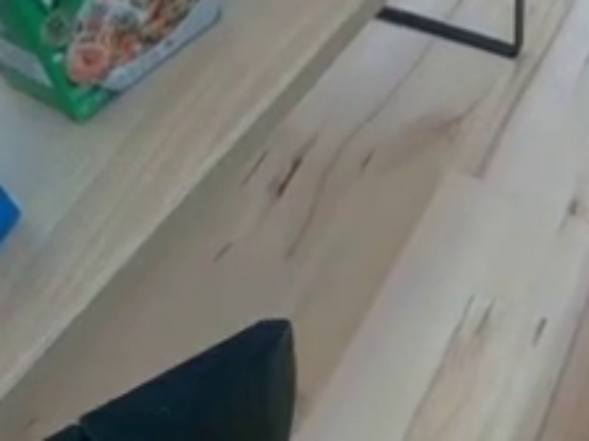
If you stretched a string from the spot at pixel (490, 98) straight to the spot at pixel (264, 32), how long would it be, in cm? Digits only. 21.8
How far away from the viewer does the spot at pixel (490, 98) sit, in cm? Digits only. 50.5
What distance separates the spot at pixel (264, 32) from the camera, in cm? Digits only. 33.0
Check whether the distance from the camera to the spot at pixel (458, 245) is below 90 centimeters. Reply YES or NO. YES
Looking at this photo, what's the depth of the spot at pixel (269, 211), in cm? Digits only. 47.5
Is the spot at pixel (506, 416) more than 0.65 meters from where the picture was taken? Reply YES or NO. NO
